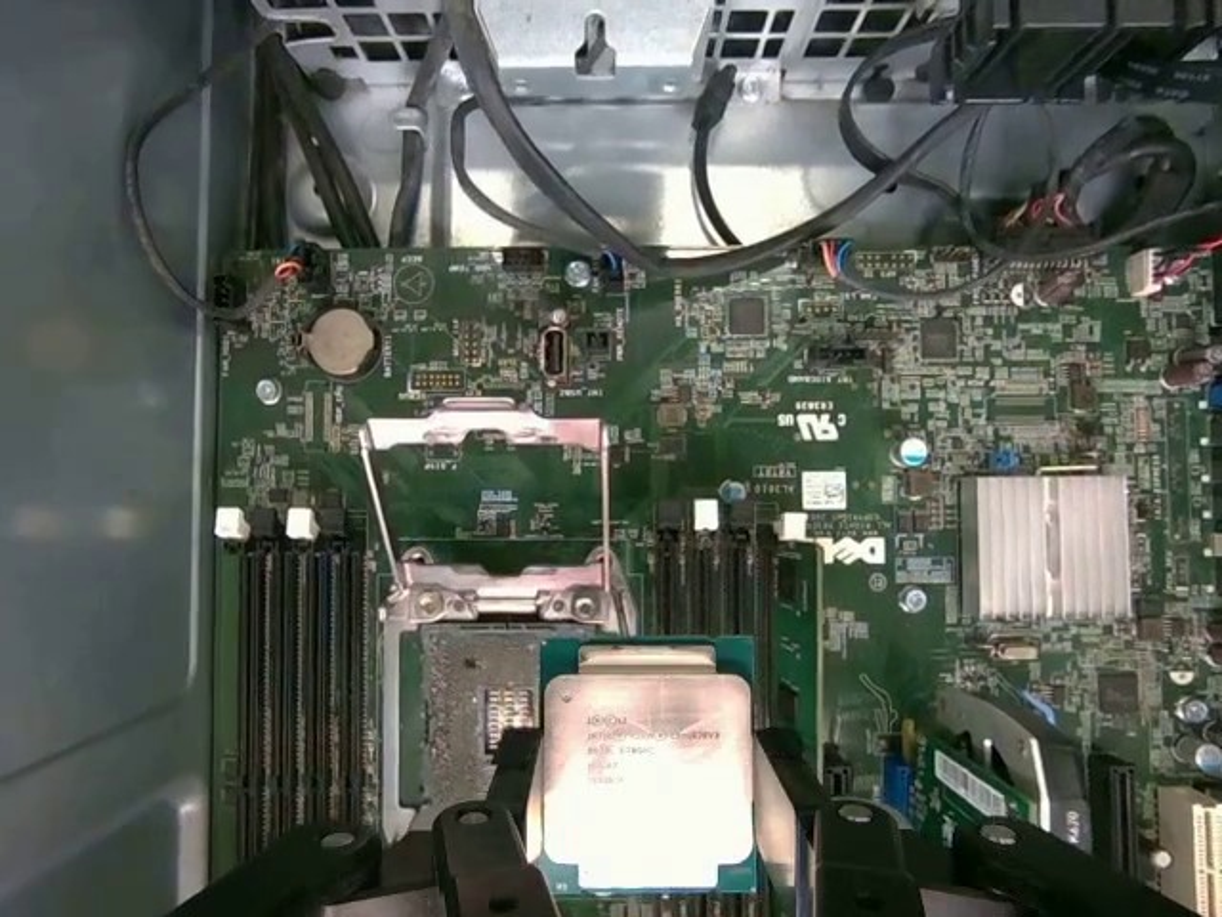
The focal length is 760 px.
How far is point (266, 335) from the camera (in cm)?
23.2
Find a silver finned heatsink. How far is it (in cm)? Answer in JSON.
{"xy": [1041, 543], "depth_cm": 21.5}
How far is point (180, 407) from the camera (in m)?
0.216
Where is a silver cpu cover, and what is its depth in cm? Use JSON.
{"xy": [478, 421], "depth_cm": 22.8}
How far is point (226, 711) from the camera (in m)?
0.226
